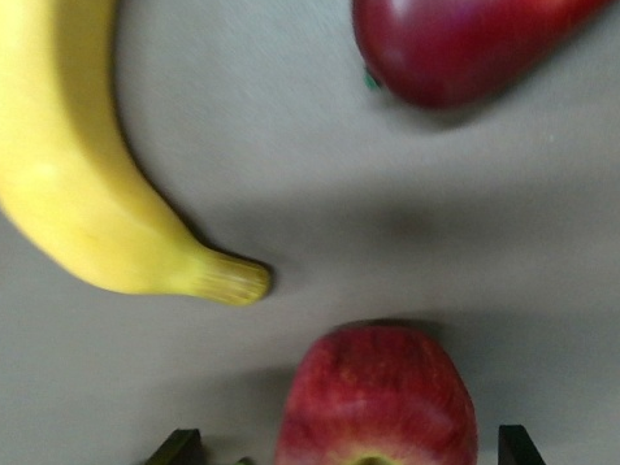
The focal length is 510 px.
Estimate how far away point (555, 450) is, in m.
0.215
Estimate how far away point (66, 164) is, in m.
0.153
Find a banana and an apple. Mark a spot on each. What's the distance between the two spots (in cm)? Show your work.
Banana: pixel (47, 146), depth ≈ 15.0 cm
Apple: pixel (376, 453), depth ≈ 15.6 cm
Gap across the image ≈ 13.6 cm
Depth gap = 15.6 - 15.0 = 0.6 cm
Total distance = sqrt(gap across the image^2 + depth gap^2) = sqrt(13.6^2 + 0.6^2) = 13.6 cm
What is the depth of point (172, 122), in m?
0.178
